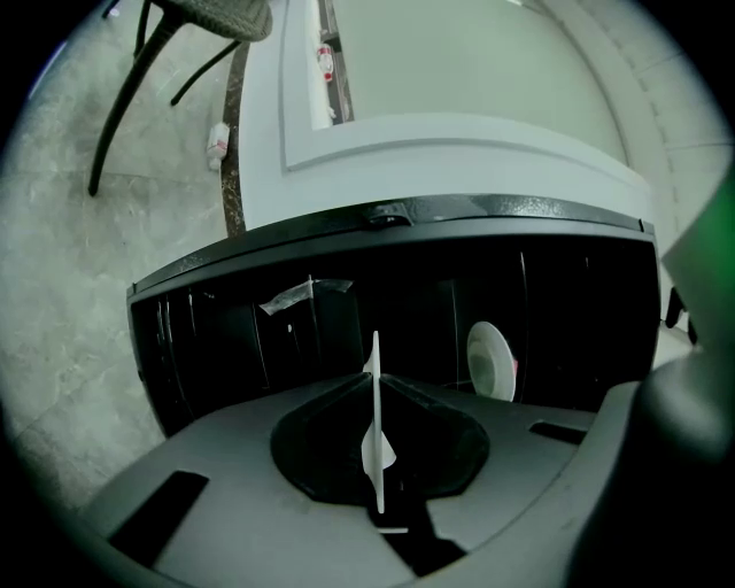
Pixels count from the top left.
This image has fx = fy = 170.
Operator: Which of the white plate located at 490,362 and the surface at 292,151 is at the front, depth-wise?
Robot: the white plate located at 490,362
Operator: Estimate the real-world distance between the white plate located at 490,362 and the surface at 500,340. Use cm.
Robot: 4.0cm
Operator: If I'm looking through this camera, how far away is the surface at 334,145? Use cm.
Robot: 39.6cm
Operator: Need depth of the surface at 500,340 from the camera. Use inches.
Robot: 8.2in
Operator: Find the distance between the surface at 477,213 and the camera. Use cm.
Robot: 10.5cm
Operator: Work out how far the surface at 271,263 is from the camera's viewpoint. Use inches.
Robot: 4.8in
